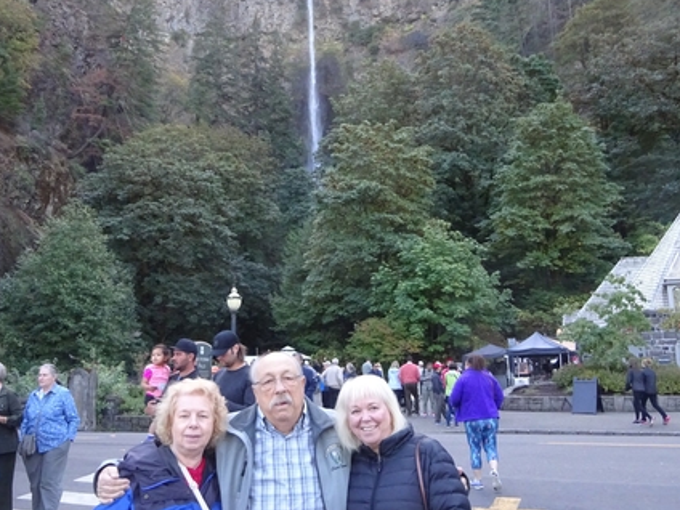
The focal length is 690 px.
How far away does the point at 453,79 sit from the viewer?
41886mm

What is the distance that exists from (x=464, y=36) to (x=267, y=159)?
14.7m

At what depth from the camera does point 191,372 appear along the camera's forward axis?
244 inches

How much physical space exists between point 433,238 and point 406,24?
47.9 m

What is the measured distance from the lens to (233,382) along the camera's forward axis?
546 centimetres

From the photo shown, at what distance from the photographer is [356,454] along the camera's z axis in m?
2.78

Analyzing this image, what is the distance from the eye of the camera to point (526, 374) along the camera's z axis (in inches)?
1279

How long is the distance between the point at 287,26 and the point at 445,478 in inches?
3053

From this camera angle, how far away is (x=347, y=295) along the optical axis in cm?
3257

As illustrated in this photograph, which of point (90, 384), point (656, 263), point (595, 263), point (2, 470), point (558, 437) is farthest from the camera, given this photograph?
point (595, 263)

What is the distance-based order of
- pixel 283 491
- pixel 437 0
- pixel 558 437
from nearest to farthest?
pixel 283 491
pixel 558 437
pixel 437 0

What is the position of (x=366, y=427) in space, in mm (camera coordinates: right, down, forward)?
(103, 682, 2720)

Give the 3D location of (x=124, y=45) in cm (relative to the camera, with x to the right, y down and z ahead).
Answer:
(-1347, -1307, 4211)

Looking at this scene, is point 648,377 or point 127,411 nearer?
point 648,377

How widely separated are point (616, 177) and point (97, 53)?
32.5 meters

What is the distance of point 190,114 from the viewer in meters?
50.7

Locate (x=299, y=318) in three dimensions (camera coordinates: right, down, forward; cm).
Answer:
(-204, 315, 3398)

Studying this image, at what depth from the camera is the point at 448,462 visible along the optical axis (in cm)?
271

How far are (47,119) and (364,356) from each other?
21635mm

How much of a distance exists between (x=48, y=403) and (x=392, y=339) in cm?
2293

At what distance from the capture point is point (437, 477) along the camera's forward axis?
105 inches

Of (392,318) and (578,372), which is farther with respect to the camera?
(392,318)

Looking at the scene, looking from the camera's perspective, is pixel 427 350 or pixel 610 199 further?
pixel 610 199
